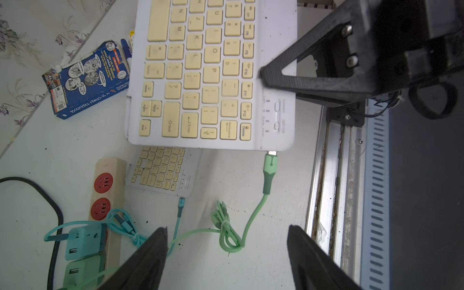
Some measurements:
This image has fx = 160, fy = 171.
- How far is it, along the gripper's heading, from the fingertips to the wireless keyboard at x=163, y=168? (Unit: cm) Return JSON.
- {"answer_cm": 22.2}
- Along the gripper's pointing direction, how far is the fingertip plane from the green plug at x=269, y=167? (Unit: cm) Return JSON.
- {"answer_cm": 4.5}
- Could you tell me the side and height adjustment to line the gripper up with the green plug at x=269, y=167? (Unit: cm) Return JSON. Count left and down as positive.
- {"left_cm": -3.2, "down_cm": -1.3}
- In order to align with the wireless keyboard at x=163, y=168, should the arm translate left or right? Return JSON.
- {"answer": "left"}
